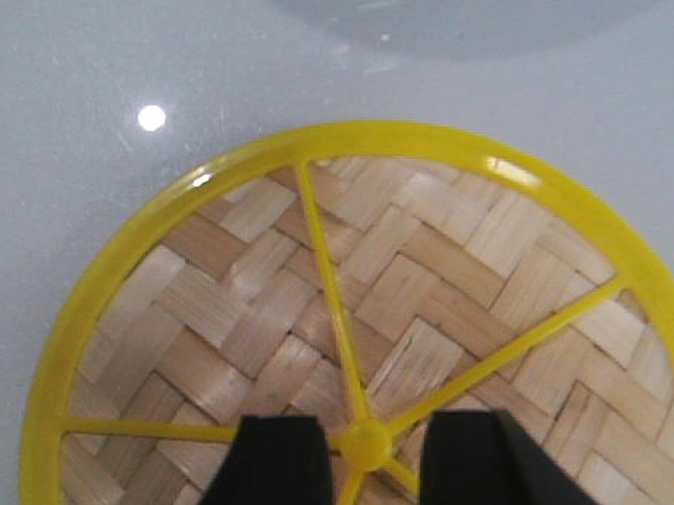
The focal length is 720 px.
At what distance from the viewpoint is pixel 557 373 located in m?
0.21

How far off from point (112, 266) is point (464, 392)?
0.397ft

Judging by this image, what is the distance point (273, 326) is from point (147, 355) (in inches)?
1.62

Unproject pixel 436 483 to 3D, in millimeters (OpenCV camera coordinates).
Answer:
(14, 31, 97)

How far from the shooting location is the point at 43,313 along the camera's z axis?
25.9 cm

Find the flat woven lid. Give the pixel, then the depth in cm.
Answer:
(486, 273), 22.1 cm

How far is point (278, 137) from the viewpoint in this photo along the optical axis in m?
0.25

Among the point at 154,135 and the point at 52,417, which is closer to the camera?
the point at 52,417

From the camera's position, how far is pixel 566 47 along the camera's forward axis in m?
0.27

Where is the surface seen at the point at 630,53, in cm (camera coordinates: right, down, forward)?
(11.0, -7.4, 27.0)

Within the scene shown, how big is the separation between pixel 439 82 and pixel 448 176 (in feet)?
0.17

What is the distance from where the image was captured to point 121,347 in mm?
229

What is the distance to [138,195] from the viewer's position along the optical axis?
268 millimetres

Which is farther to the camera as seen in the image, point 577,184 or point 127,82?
point 127,82

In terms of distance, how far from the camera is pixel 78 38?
11.34 inches

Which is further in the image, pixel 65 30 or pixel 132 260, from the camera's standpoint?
pixel 65 30

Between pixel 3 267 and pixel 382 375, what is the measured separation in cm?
14.7

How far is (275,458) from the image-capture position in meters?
0.10
